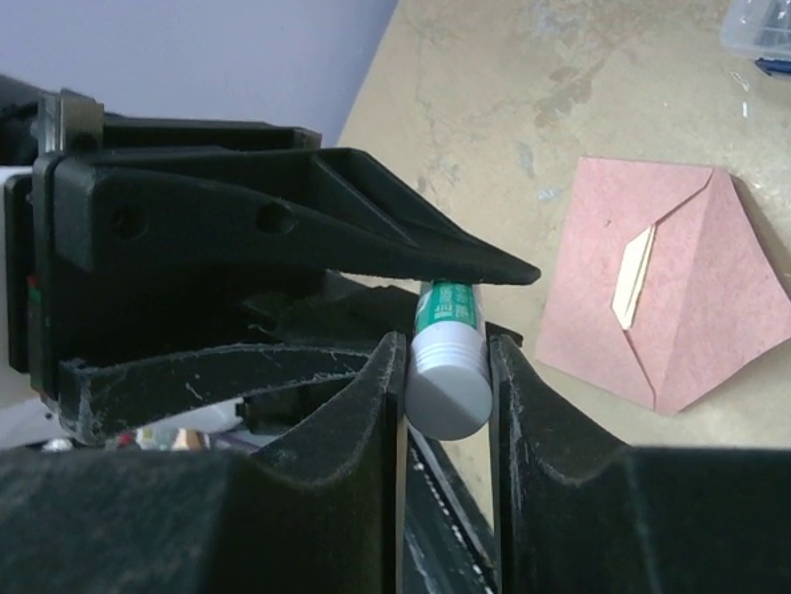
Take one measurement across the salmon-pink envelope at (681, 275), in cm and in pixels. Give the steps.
True size ≈ 16.3 cm
Opposite edges: (651, 408), (707, 168)
Apparent size = sqrt((707 - 651)^2 + (408 - 168)^2) = 246 px
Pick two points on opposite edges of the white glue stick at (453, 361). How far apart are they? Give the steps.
True size ≈ 1.7 cm
Opposite edges: (410, 361), (486, 361)
Apparent size = 486 - 410 = 76 px
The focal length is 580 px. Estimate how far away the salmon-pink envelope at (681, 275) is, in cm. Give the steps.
Distance = focal length * true size / apparent size = 580 * 16.3 / 246 = 38.4 cm
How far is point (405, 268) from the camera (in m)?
0.161
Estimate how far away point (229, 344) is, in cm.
15.4
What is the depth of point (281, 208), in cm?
14.5
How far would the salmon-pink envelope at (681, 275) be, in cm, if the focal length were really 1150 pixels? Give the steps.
Distance = focal length * true size / apparent size = 1150 * 16.3 / 246 = 76.2 cm
